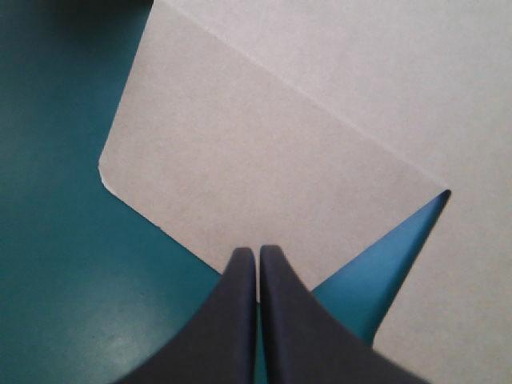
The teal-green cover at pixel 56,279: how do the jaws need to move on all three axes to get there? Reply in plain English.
Looks like 0.093 metres to the left, 0.041 metres down and 0.057 metres forward.
